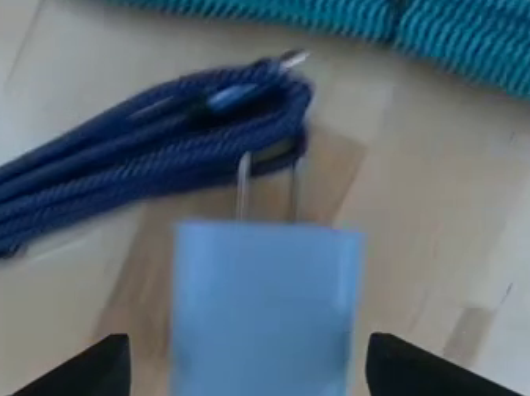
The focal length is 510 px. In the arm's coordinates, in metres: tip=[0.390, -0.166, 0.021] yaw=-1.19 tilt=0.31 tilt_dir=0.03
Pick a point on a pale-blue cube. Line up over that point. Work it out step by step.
Pale-blue cube: at (263, 321)
Spot straight below the gripper: (252, 354)
Gap right in the image ~ 0.003 m
Gap up in the image ~ 0.007 m
Image right, in the arm's axes = (cos(yaw), sin(yaw)) = (cos(-1.19), sin(-1.19)) = (0.372, -0.928)
Image up, in the arm's axes = (-sin(yaw), cos(yaw)) = (0.928, 0.372)
Move = gap right * image right + gap up * image up = 0.003 * (0.372, -0.928) + 0.007 * (0.928, 0.372) = (0.008, 0.000) m
Goal = tip + move = (0.390, -0.166) + (0.008, 0.000) = (0.398, -0.166) m
Distance to move = sqrt(0.008**2 + 0.000**2) = 0.008 m
Lined up before the move (within 0.02 m)? 0.008 < 0.02, so yes
